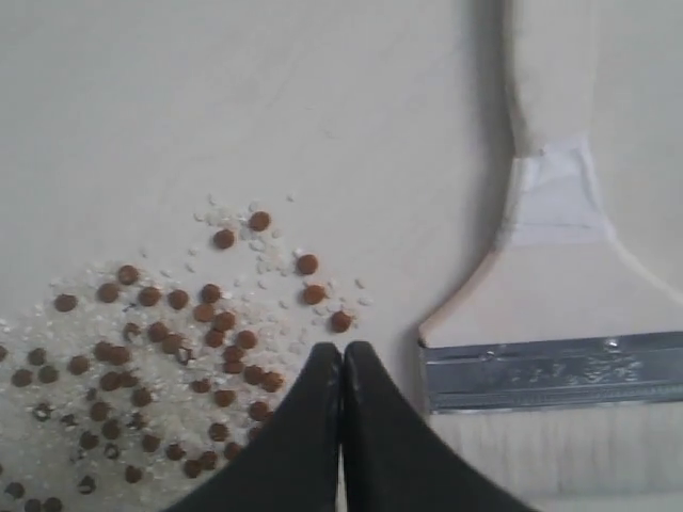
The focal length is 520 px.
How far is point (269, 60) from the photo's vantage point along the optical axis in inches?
7.11

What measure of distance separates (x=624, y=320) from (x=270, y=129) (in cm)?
13.7

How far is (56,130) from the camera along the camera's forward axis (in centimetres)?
19.7

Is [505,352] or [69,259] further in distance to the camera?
[69,259]

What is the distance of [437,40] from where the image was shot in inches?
6.78

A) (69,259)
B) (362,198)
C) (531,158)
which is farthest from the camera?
(69,259)

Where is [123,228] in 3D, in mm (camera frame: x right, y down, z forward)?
(-83, -3, 204)

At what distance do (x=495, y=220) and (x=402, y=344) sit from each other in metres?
0.058

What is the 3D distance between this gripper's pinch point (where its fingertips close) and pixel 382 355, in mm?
86

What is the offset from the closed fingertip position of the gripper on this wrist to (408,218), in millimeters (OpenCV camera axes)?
(23, -40, 68)

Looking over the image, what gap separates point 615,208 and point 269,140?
0.395 feet

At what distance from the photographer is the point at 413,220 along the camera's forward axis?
189 mm

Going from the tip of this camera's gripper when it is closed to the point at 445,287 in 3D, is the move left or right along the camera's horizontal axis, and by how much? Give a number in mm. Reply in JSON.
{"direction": "right", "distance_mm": 37}

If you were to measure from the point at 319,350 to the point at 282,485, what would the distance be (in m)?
0.045

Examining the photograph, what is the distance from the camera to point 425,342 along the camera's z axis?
0.192 m

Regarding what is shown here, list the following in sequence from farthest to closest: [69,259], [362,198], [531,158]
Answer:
[69,259] > [362,198] > [531,158]

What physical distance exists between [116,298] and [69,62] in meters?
0.090

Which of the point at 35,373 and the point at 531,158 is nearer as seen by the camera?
the point at 531,158

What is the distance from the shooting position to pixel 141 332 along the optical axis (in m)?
0.214

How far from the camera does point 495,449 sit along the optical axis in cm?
19.8

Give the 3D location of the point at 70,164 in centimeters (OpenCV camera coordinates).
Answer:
(-10.1, -2.7, 20.0)

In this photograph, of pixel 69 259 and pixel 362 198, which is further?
pixel 69 259

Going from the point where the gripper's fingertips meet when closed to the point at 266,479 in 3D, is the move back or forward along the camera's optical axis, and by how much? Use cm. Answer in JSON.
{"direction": "back", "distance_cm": 5.3}

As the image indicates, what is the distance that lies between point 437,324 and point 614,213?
0.070 meters

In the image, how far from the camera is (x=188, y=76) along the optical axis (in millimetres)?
186

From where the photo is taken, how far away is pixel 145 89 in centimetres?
18.9

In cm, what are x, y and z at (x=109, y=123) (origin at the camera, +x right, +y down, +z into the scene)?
(-8.4, -4.1, 19.4)
